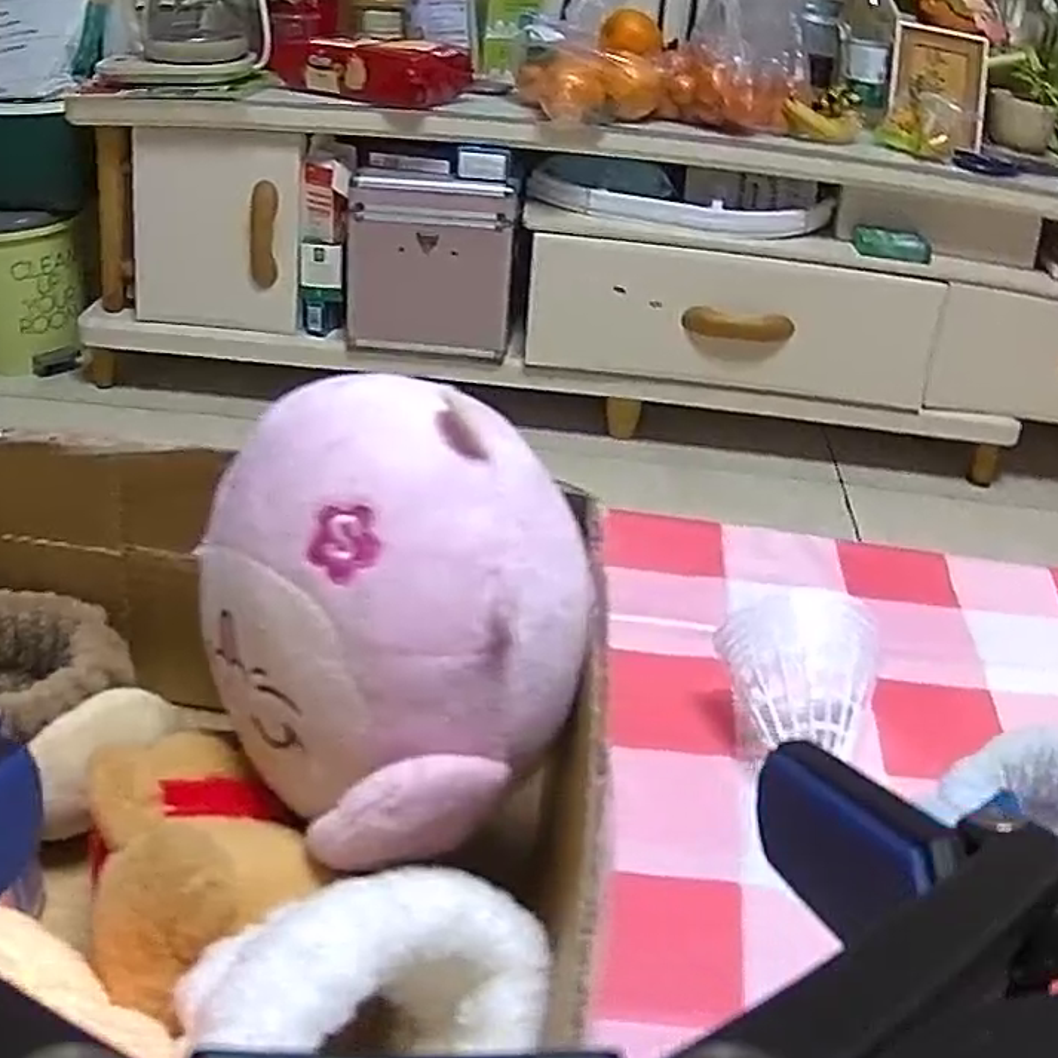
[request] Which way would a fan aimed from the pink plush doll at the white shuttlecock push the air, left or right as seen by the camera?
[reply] right
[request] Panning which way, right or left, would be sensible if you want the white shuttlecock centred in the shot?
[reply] right
